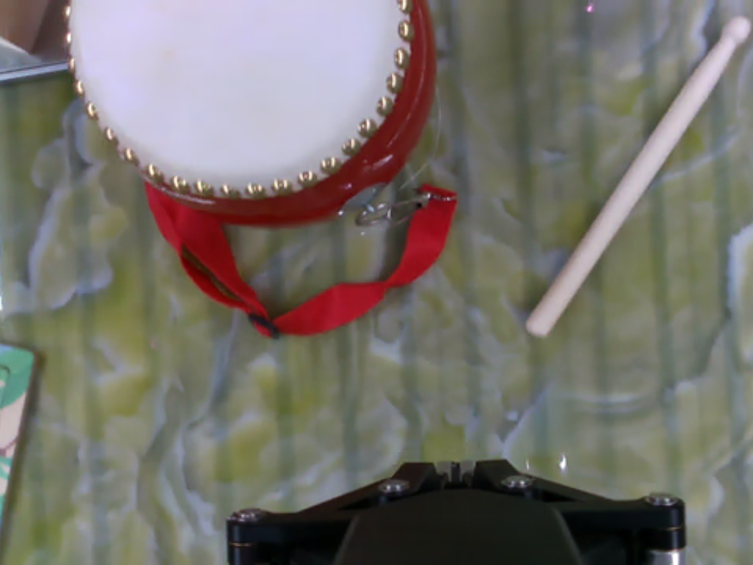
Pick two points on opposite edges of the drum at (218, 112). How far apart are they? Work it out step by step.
Physical span ≈ 16.7 cm
Edges: (88, 112), (429, 112)
Span in the image = 429 − 88 = 341 px
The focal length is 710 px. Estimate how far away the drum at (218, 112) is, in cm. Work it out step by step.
Distance from the camera = focal length × physical span / span in the image = 710 × 16.7 / 341 = 34.8 cm
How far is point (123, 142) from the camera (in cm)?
33.8
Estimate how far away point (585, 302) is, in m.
0.443
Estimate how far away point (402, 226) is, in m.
0.444
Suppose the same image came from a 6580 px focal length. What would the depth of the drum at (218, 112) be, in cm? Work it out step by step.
Distance from the camera = focal length × physical span / span in the image = 6580 × 16.7 / 341 = 322.2 cm
